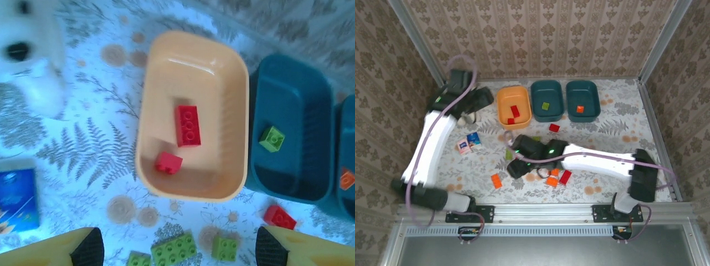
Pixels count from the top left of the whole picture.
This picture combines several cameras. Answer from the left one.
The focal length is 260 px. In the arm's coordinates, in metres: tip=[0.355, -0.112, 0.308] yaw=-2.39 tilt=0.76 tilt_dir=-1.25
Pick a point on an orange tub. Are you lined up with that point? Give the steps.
Orange tub: pixel (159, 74)
Spot straight below the gripper: (100, 212)
Offset right in the image ~ 0.083 m
Offset up in the image ~ 0.215 m
Image right, in the arm's axes = (cos(yaw), sin(yaw)) = (cos(-2.39), sin(-2.39)) = (-0.731, -0.683)
Image up, in the arm's axes = (-sin(yaw), cos(yaw)) = (0.683, -0.731)
Move = offset right * image right + offset up * image up = 0.083 * (-0.731, -0.683) + 0.215 * (0.683, -0.731) = (0.086, -0.214) m
Target = tip + move = (0.355, -0.112) + (0.086, -0.214) = (0.441, -0.326) m
Length of the move = sqrt(0.086**2 + (-0.214)**2) = 0.231 m
Lined up (within 0.02 m)? 0.231 >= 0.02, so no
